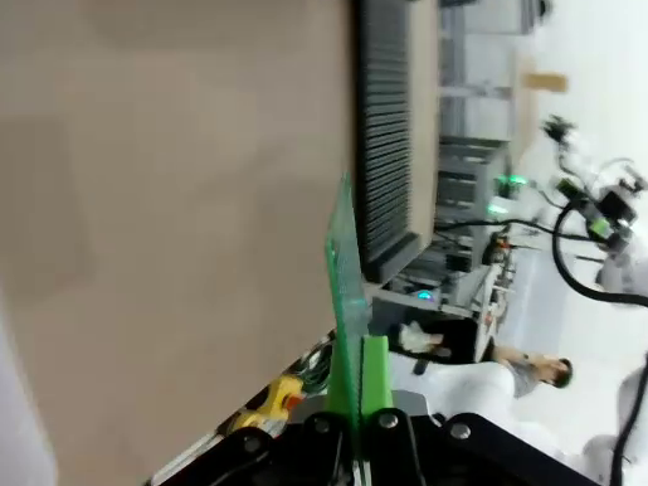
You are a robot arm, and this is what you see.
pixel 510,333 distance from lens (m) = 2.42
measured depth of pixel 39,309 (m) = 0.28
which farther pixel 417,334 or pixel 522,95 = pixel 417,334
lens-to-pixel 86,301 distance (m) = 0.32
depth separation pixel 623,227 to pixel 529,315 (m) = 1.76
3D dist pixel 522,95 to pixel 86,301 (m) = 2.43
